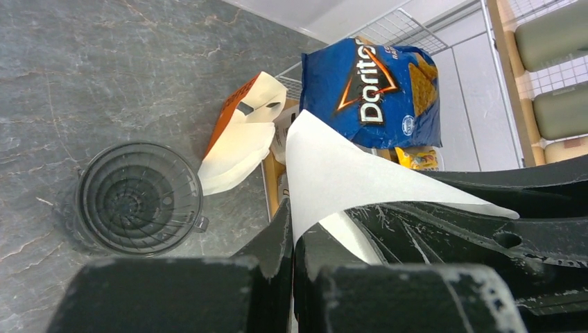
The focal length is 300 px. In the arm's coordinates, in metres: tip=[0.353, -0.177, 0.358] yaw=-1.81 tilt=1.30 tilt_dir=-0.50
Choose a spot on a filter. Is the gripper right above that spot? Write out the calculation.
Filter: pixel (347, 173)
Going straight down, the gripper lands at: (295, 204)
Error right in the image ≈ -0.001 m
Error up in the image ≈ 0.008 m
Image right, in the arm's axes = (cos(yaw), sin(yaw)) = (cos(-1.81), sin(-1.81)) = (-0.237, -0.972)
Image up, in the arm's axes = (-sin(yaw), cos(yaw)) = (0.972, -0.237)
Move = error right × image right + error up × image up = -0.001 × (-0.237, -0.972) + 0.008 × (0.972, -0.237) = (0.008, -0.001) m
Goal = tip + move = (0.353, -0.177) + (0.008, -0.001) = (0.361, -0.178) m
Length of the move = √(0.008² + (-0.001)²) = 0.008 m
Lined up (within 0.02 m)? 0.008 < 0.02, so yes
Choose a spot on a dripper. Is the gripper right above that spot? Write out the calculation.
Dripper: pixel (138, 198)
Going straight down, the gripper lands at: (295, 204)
Error right in the image ≈ -0.011 m
Error up in the image ≈ 0.041 m
Image right, in the arm's axes = (cos(yaw), sin(yaw)) = (cos(-1.81), sin(-1.81)) = (-0.237, -0.972)
Image up, in the arm's axes = (-sin(yaw), cos(yaw)) = (0.972, -0.237)
Move = error right × image right + error up × image up = -0.011 × (-0.237, -0.972) + 0.041 × (0.972, -0.237) = (0.042, 0.001) m
Goal = tip + move = (0.353, -0.177) + (0.042, 0.001) = (0.395, -0.176) m
Length of the move = √(0.042² + 0.001²) = 0.042 m
Lined up (within 0.02 m)? 0.042 ≥ 0.02, so no
